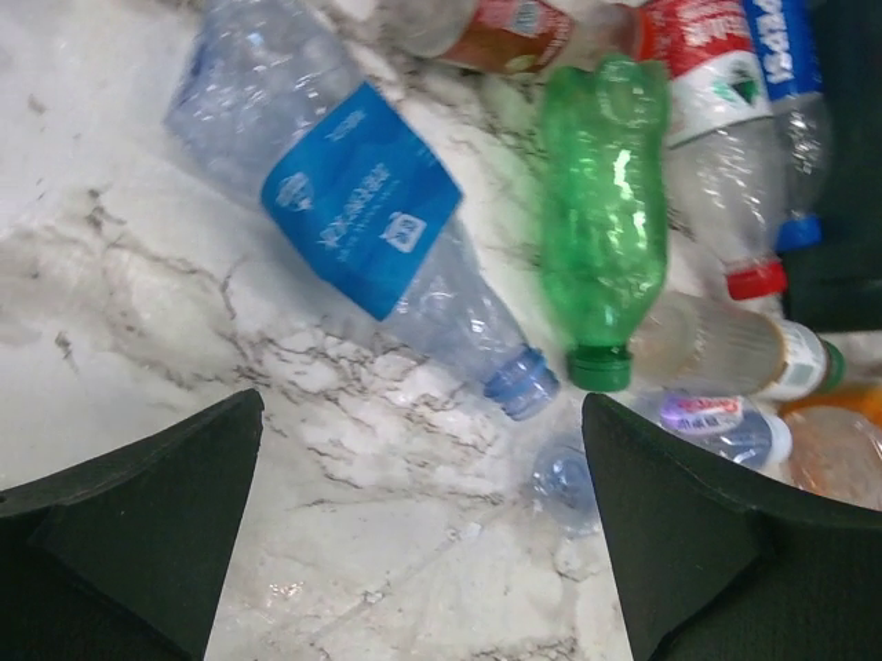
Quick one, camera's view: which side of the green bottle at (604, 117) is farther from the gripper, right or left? right
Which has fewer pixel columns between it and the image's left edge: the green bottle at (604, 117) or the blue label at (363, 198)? the blue label
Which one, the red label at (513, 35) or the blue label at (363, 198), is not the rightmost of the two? the blue label
